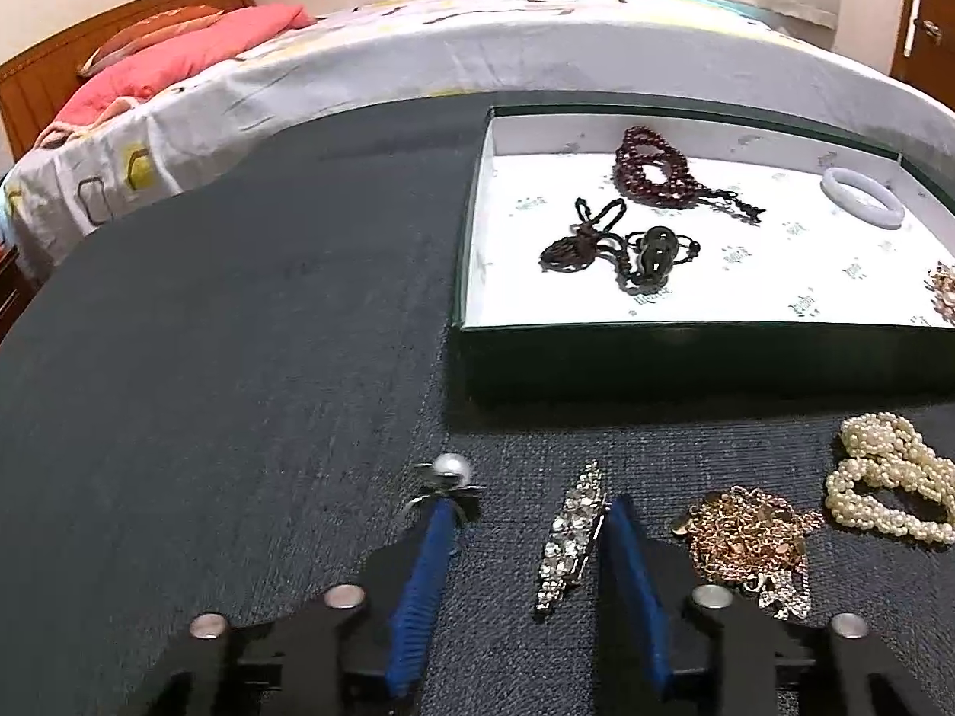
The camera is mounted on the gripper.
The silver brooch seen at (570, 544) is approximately 1.3 cm in width.
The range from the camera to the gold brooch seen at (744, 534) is 11.8 cm.
